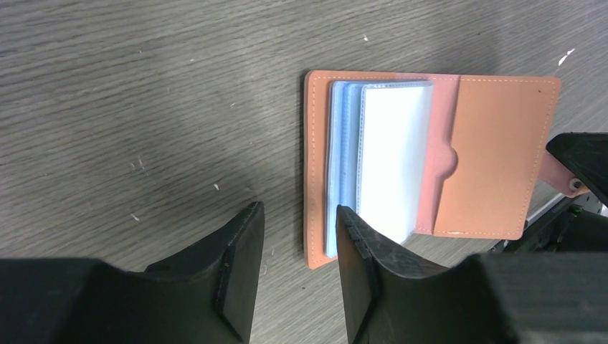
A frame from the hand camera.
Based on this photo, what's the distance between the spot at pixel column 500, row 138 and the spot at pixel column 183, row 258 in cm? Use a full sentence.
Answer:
The spot at pixel column 183, row 258 lies at a distance from the spot at pixel column 500, row 138 of about 18.6 cm.
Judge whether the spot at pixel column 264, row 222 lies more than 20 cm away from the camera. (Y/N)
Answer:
N
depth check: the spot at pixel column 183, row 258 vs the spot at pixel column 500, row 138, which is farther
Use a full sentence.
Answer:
When the spot at pixel column 183, row 258 and the spot at pixel column 500, row 138 are compared by camera distance, the farther is the spot at pixel column 500, row 138.
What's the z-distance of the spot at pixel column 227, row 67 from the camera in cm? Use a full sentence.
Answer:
The scene depth at the spot at pixel column 227, row 67 is 12.8 cm.
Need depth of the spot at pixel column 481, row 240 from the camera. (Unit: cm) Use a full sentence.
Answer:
Measured from the camera, the spot at pixel column 481, row 240 is 28.1 cm away.
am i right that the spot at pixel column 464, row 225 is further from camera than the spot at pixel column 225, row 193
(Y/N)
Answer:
Y
